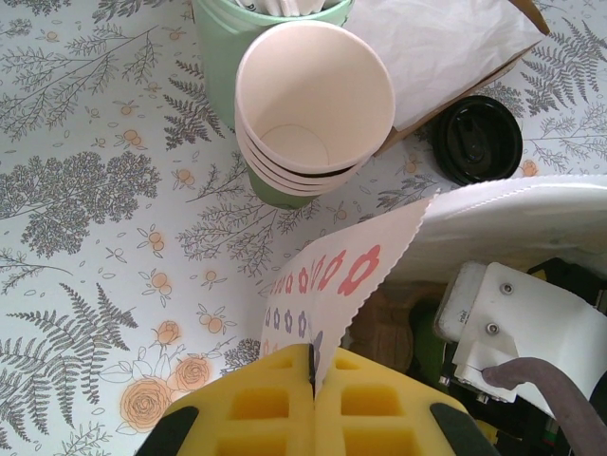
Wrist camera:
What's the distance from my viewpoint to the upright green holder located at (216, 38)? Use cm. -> 23.5
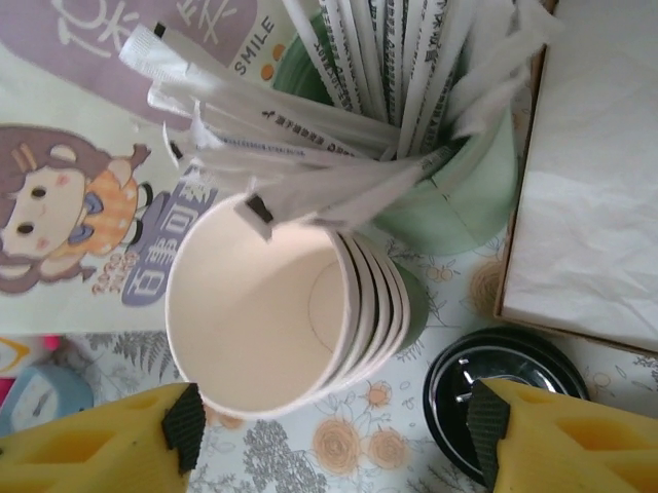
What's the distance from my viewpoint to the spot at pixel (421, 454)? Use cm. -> 28.3
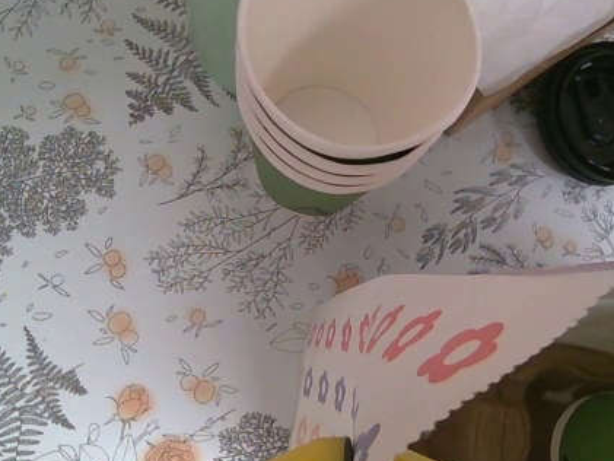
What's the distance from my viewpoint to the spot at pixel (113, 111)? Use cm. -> 34.8
